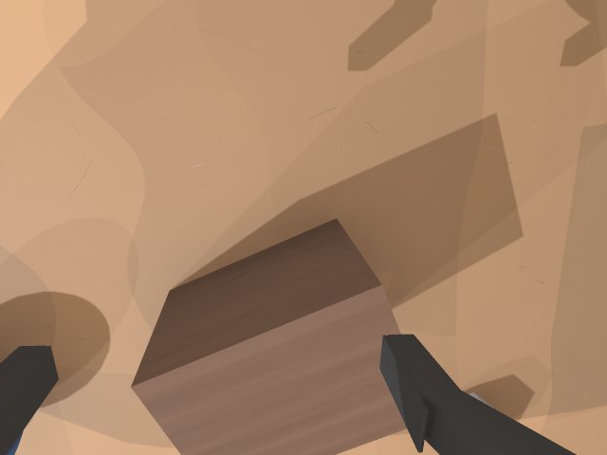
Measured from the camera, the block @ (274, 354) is 5.1 in away.
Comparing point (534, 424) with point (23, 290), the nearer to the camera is point (23, 290).
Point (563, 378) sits 9.7 in from the camera.
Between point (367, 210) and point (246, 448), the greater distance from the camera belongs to point (367, 210).
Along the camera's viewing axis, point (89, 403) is 8.2 in out.
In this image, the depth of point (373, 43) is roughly 6.5 in.
